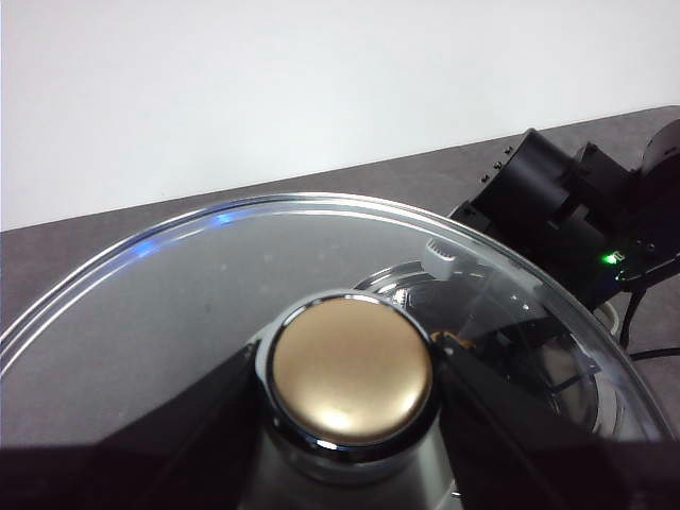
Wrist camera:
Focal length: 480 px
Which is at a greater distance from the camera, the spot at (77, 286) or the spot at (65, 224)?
The spot at (65, 224) is the more distant one.
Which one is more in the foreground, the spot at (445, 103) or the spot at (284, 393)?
Going with the spot at (284, 393).
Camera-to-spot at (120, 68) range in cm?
68.8 cm, roughly.
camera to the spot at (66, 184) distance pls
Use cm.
75.8 cm, roughly.
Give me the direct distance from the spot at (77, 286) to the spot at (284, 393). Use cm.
Best guess: 12.6 cm.
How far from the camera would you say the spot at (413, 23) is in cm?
76.9 cm, roughly.
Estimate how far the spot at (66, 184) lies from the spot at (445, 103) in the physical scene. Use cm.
Approximately 64.6 cm.
